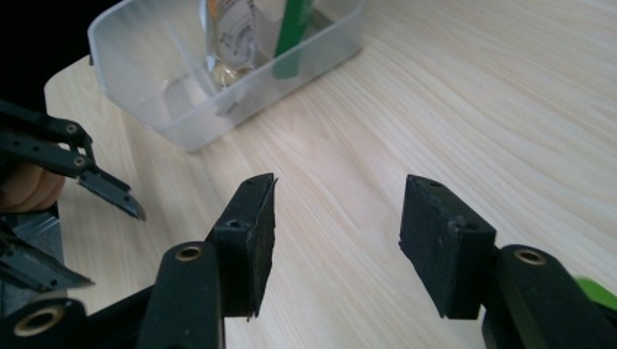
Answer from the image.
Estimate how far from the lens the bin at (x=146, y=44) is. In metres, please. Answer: 0.337 m
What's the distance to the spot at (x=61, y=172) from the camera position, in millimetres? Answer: 191 mm
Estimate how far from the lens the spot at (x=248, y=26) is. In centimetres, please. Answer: 28.8 cm
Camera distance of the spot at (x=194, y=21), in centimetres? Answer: 34.5 cm
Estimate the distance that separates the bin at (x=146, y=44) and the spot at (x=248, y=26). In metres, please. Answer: 0.128 m
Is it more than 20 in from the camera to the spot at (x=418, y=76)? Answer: No
